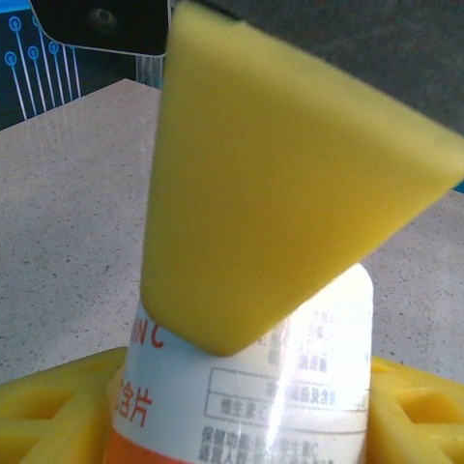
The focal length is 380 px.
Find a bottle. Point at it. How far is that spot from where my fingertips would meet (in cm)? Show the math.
Where the fingertips would meet: pixel (230, 369), depth ≈ 9.3 cm
Bottle: pixel (286, 401), depth ≈ 5.3 cm
Forward = object depth − fingertip depth = 5.3 − 9.3 = -4.0 cm
Right of the fingertips ≈ 0.7 cm
Down from the fingertips ≈ -1.0 cm
Straight-line distance = √(forward² + right² + down²) = √((-4.0)² + 0.7² + (-1.0)²) = 4.2 cm
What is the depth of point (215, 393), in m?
0.052
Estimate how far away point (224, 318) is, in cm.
4.7
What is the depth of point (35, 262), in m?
0.352
